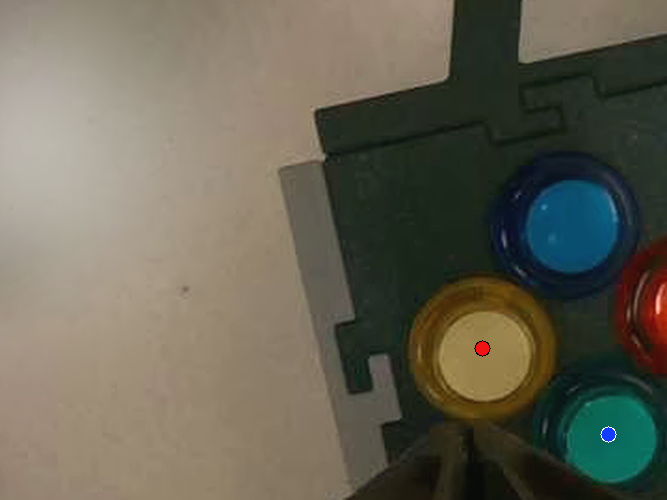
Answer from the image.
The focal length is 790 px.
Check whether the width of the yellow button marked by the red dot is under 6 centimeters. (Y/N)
Y
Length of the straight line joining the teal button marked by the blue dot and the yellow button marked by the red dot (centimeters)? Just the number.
3.4
